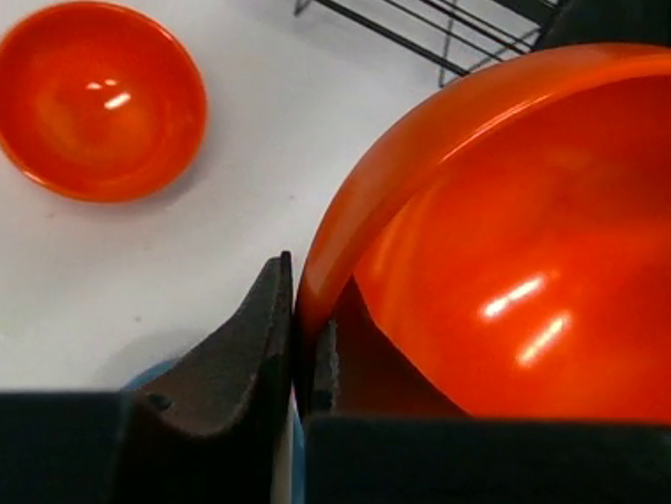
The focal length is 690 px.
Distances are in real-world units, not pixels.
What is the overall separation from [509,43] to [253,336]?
51.0 centimetres

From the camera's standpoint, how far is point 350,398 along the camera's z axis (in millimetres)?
81

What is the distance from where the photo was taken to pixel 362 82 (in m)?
0.489

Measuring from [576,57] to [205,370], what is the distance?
74 millimetres

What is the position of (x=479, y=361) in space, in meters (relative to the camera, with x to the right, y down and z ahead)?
(0.037, 0.028, 0.182)

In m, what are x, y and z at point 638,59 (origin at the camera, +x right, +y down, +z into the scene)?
(0.047, -0.030, 0.104)

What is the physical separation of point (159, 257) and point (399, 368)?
337 millimetres

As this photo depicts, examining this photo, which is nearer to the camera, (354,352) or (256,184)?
(354,352)

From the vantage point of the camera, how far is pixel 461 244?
6.81 inches

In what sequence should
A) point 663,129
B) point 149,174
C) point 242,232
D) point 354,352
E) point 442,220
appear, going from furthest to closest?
1. point 242,232
2. point 149,174
3. point 442,220
4. point 663,129
5. point 354,352

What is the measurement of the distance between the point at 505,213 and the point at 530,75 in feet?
0.223

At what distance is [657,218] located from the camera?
6.40 inches

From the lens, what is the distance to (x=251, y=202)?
437 millimetres

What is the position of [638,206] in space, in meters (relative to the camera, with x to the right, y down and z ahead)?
(0.072, -0.011, 0.163)

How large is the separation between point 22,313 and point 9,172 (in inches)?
3.09

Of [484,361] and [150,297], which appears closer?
[484,361]

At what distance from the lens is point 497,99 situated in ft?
0.340

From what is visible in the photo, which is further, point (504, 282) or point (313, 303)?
point (504, 282)

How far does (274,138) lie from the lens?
45.2cm

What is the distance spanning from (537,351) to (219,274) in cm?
26.7

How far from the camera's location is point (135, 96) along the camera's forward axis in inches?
15.43

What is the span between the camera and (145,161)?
0.390 meters

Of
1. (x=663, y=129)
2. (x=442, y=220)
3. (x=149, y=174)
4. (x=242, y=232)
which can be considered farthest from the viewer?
(x=242, y=232)
